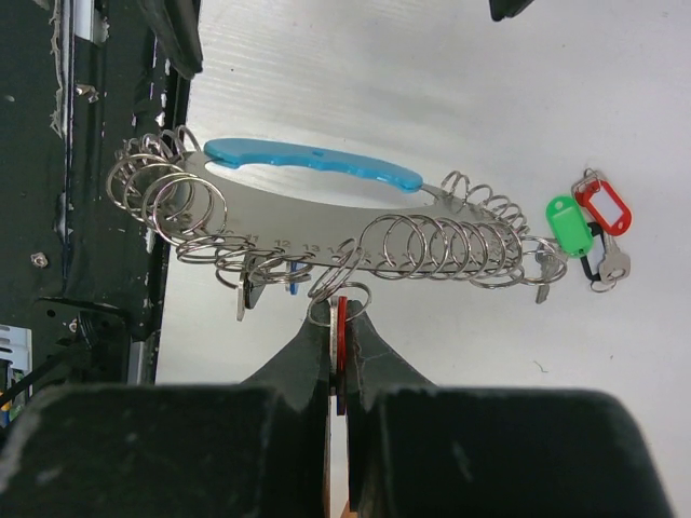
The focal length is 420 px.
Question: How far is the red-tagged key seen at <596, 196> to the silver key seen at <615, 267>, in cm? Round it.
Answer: 6 cm

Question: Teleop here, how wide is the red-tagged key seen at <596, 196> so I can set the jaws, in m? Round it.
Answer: 0.02 m

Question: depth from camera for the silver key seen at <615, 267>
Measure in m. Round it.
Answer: 0.31 m

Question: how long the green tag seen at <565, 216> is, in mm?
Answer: 48 mm

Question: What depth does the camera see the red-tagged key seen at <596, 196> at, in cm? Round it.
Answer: 29 cm

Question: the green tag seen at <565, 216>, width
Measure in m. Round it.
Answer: 0.02 m

